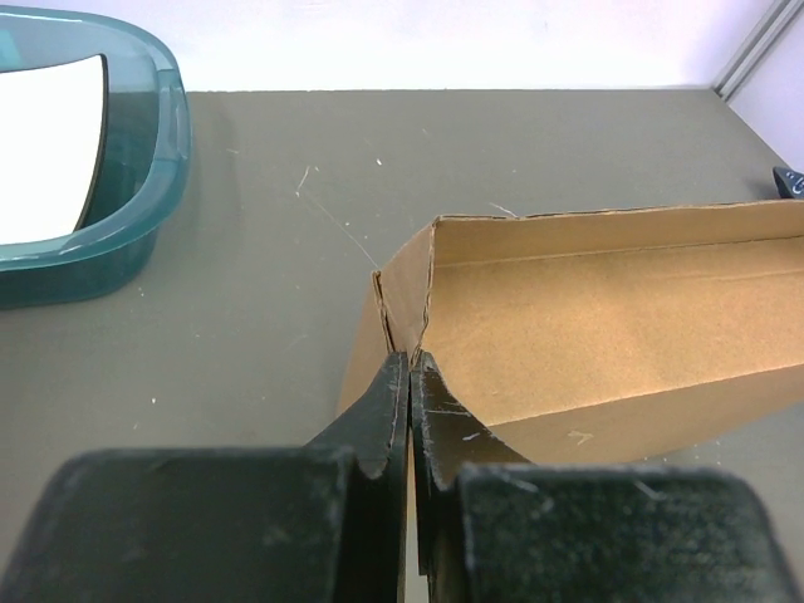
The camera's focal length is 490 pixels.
- L/R of the box at (x=603, y=313) w.r.t. gripper: right
